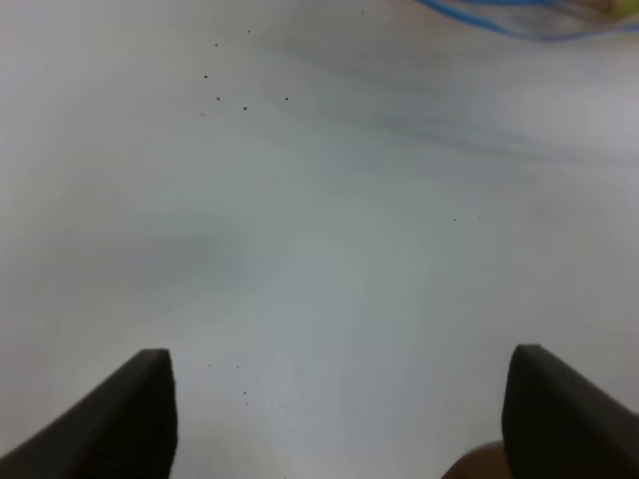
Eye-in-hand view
[request] The surface at x=359, y=29 is how far from the camera? A rough figure will do. Write numbers in words.
[reply] Five hundred sixteen millimetres
[request] Going by depth from the camera, is the surface at x=112, y=73 the nearer one relative to the surface at x=133, y=208? (Y/N)
[reply] N
[request] Which is nearest the camera out of the surface at x=162, y=368 and the surface at x=49, y=42?
[reply] The surface at x=162, y=368
[request] Does the surface at x=495, y=351 sit beyond the 800 millimetres mark from the camera? (Y/N)
[reply] N
[request] What is the distance between the camera and the surface at x=196, y=340? A rough figure will do. Write numbers in words.
[reply] Three hundred sixty-seven millimetres
